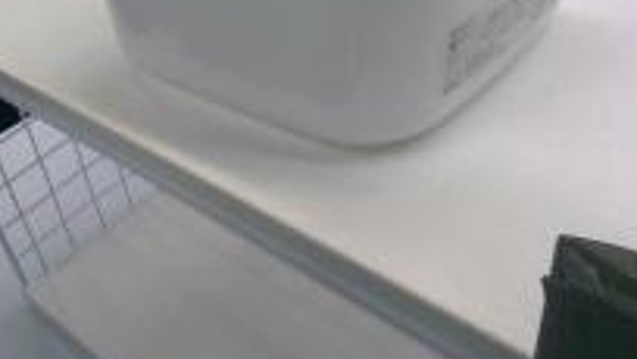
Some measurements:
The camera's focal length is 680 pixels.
Is the spot at x=64, y=70 further away from the camera than the spot at x=285, y=20? (Y/N)
Y
Looking at this photo, is the spot at x=345, y=316 or the spot at x=429, y=60 farther from where the picture was taken? Reply in plain English.
Of the spot at x=345, y=316 and the spot at x=429, y=60, the one with the larger depth is the spot at x=345, y=316.
Tell me the distance between the camera and the spot at x=376, y=282. Give it in mm. Reply in plain English.
Along the camera's viewing axis, the spot at x=376, y=282 is 153 mm out.
I'm wondering how far the spot at x=345, y=316 is from the spot at x=385, y=4. Give it in mm. Reply in plain English.
The direct distance between the spot at x=385, y=4 and the spot at x=345, y=316 works out to 249 mm.
From this vantage point, how far off is the spot at x=566, y=220, in mm? Reply in plain English.
The distance between the lens and the spot at x=566, y=220 is 164 mm.
Compute the depth of the spot at x=385, y=4 in camera coordinates. Give it in mm. Reply in plain English.
The camera is separated from the spot at x=385, y=4 by 152 mm.
